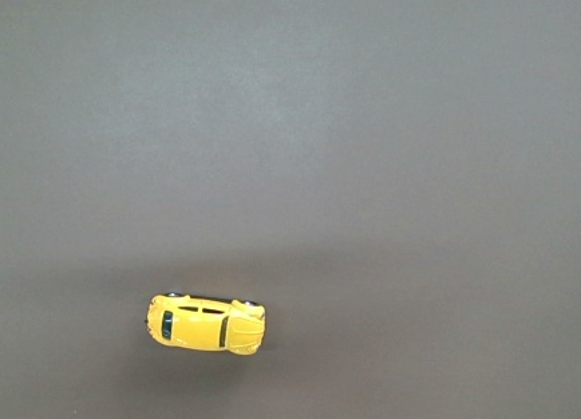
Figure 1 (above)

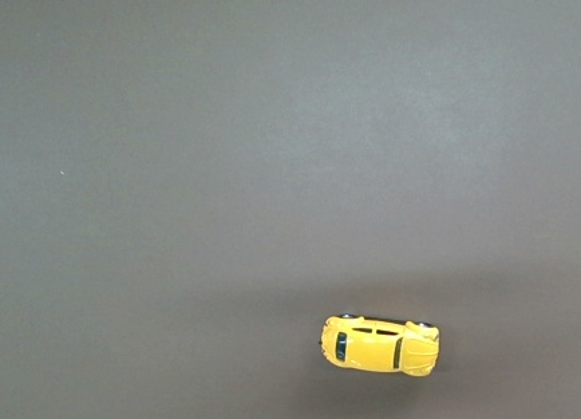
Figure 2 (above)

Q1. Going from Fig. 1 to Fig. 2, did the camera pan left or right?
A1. Left.

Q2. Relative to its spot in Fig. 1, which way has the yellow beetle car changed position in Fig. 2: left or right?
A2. Right.

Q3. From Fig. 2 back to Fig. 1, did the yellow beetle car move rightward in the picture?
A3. No.

